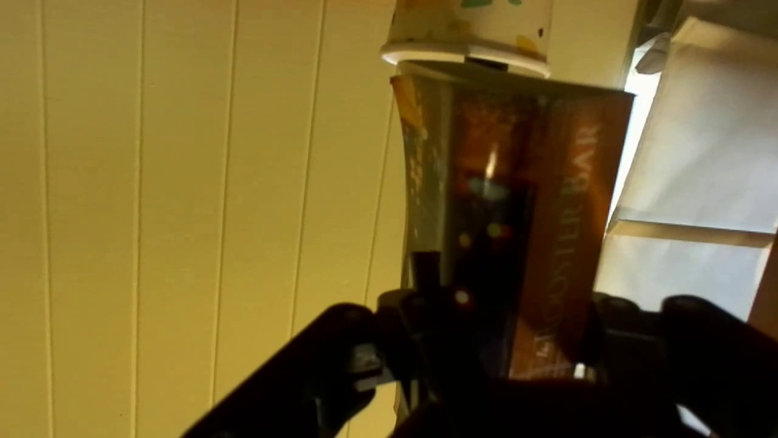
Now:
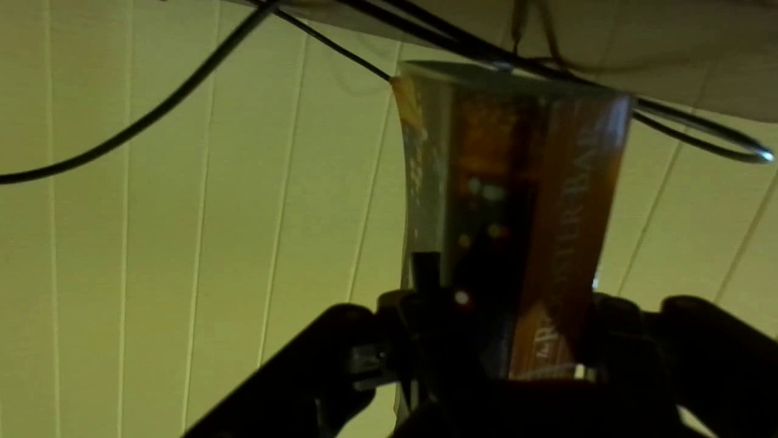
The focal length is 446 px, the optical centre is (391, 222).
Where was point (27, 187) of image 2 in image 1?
out of view
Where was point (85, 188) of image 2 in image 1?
out of view
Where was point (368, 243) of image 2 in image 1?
[148, 132]
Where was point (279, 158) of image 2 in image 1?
[31, 48]
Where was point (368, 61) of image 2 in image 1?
out of view
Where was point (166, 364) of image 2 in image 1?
out of view
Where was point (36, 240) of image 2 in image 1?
out of view
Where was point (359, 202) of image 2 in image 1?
[131, 90]
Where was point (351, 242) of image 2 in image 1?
[130, 133]
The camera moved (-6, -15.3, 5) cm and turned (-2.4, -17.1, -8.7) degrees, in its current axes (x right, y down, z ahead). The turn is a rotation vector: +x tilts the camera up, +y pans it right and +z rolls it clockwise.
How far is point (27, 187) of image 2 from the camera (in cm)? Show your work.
In image 1: out of view, so can't triangulate
Estimated depth ≈ 47.2 cm
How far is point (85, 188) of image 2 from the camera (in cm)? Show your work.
In image 1: out of view, so can't triangulate
Estimated depth ≈ 46.2 cm
